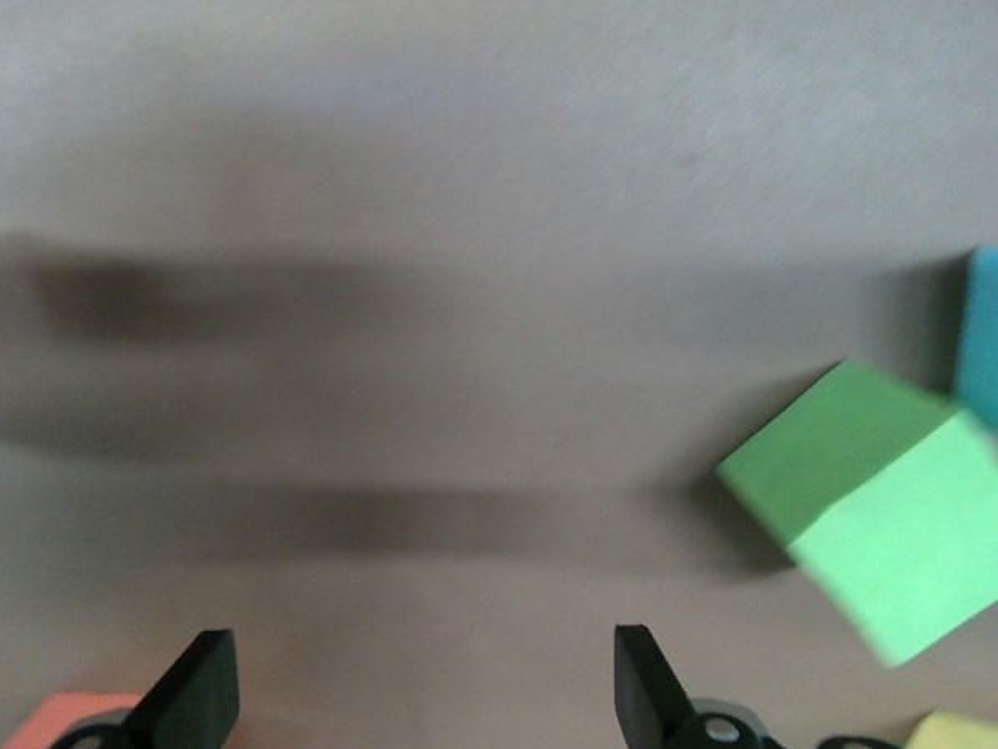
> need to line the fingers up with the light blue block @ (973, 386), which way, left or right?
Right.
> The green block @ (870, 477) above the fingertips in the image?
Yes.
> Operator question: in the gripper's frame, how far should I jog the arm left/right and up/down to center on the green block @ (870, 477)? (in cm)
12.7 centimetres right / 3.5 centimetres up.
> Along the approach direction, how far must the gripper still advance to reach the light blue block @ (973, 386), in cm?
6.7 centimetres.
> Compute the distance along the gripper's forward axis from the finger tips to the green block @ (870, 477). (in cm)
2.3 centimetres.
